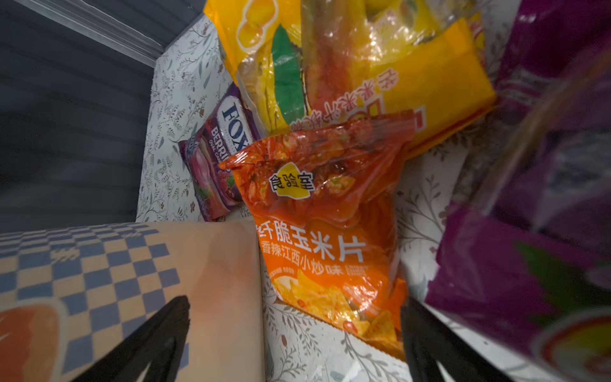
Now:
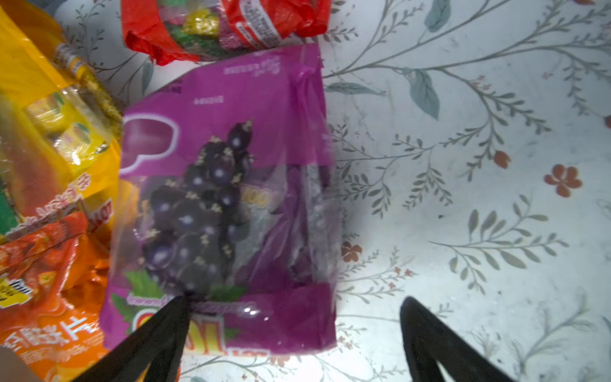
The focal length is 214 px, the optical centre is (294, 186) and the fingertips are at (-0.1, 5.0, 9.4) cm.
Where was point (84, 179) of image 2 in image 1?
[388, 76]
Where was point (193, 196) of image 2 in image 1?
out of view
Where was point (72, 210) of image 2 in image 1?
[357, 114]
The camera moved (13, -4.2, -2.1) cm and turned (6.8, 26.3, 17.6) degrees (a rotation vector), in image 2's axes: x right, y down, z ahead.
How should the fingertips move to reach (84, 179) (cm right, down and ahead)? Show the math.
Same point in image 1: (388, 76)
Lens distortion: small
Corrected for the turn = (388, 76) rotated by (-6.8, -26.3, -17.6) degrees = (254, 105)
Parallax in x = 254 − 84 = 170 px
Pixels from centre = 254 − 294 = -40 px
Depth = (focal length × move right − pixels from centre × move ahead) ÷ parallax = (214 × 13 − (-40) × (-2.1)) ÷ 170 = (2782 − 84) ÷ 170 = 2698 ÷ 170 = 15.9 cm
Right of the camera = (x − centre x) × depth ÷ focal length = (84 − 294) × 15.9 ÷ 214 = -15.6 cm
Down from the camera = (y − centre y) × depth ÷ focal length = (179 − 186) × 15.9 ÷ 214 = -0.5 cm
From the fingertips = (right, down, depth) − fingertips = (-15.6, -0.5, 15.9) − (-0.1, 5.0, 9.4) = (-15.5, -5.5, 6.5) cm
Would the fingertips close on that exact spot? no
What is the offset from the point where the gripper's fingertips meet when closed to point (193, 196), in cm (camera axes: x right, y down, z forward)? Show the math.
Same point in image 1: out of view, so can't triangulate
Depth by eye ≈ 10.4 cm
Right of the camera = (x − centre x) × depth ÷ focal length = (193 − 294) × 10.4 ÷ 214 = -4.9 cm
Down from the camera = (y − centre y) × depth ÷ focal length = (196 − 186) × 10.4 ÷ 214 = 0.5 cm
From the fingertips = (right, down, depth) − fingertips = (-4.9, 0.5, 10.4) − (-0.1, 5.0, 9.4) = (-4.8, -4.5, 1.0) cm
Would the fingertips close on that exact spot? no
